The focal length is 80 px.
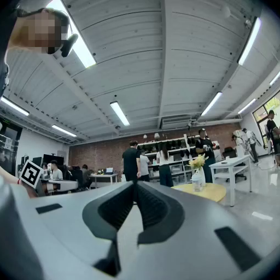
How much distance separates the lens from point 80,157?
4212mm

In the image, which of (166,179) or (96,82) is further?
(166,179)

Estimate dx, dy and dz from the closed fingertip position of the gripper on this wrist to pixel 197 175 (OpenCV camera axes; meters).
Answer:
(0.528, 0.266, 0.510)

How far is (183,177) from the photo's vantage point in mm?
2673

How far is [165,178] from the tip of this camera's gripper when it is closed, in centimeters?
227.0

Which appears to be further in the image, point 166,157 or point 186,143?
point 186,143

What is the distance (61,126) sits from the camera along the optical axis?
2.740 meters

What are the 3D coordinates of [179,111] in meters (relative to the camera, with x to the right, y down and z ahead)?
(1.634, -1.181, 3.105)

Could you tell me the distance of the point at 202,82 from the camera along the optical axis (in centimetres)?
175.9

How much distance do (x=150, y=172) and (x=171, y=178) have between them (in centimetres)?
93.5

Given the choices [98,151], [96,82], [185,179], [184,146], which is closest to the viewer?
[96,82]

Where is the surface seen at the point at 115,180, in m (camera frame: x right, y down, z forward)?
(-1.153, 1.877, 3.502)

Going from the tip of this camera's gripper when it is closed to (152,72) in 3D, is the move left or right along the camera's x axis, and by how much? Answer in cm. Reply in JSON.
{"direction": "right", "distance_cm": 30.0}

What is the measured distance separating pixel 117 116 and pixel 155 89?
1741mm

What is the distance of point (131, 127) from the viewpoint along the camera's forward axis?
405.5 cm

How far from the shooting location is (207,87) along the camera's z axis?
1.896 meters

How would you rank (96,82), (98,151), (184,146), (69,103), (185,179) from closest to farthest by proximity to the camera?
(96,82) → (69,103) → (185,179) → (184,146) → (98,151)

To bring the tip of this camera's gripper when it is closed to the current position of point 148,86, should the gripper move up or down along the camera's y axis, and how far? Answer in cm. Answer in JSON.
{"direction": "up", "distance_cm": 146.5}

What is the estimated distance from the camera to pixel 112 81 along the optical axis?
1.647 metres

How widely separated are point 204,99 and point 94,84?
361.2cm

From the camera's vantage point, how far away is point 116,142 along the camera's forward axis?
13.567 feet

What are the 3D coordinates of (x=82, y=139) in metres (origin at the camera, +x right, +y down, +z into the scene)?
(-3.465, -0.053, 4.369)

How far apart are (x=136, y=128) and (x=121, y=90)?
2344 millimetres

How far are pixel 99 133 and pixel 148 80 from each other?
3.687m

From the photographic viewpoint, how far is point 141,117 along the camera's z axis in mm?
3348

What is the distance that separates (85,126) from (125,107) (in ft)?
7.268
